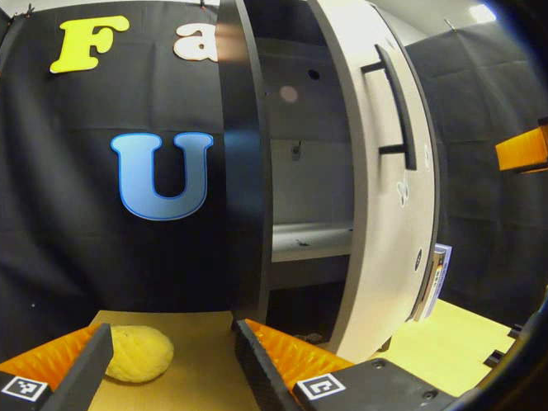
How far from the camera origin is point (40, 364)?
58 millimetres

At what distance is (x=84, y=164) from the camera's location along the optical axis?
2.024 feet

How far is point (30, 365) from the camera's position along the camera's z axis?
5.4 centimetres

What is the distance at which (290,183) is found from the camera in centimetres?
69.2

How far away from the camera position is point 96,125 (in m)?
0.63

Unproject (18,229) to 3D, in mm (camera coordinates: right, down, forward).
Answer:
(-755, 93, 516)

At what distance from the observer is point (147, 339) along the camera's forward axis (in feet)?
1.39

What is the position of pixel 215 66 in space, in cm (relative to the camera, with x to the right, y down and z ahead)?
(-16.2, -56.0, 80.8)

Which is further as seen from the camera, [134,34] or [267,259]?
[134,34]

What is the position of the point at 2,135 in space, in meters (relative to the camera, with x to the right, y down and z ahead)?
(-0.810, -0.263, 0.464)

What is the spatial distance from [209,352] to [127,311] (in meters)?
0.35

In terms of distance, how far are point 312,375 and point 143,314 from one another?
822mm

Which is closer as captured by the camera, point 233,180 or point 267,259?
point 267,259

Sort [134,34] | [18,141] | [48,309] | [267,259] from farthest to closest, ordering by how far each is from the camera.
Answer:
[134,34], [48,309], [18,141], [267,259]

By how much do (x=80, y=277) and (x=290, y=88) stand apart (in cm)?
91.2

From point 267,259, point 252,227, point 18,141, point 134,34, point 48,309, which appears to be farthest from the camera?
point 134,34

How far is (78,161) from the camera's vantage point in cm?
60.8

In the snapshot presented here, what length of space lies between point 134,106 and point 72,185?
13.54 inches

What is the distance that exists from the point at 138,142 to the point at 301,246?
0.58 meters

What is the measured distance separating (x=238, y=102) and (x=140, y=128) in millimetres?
412

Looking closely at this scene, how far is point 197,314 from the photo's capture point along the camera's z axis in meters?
0.78

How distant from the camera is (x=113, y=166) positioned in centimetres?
66.0
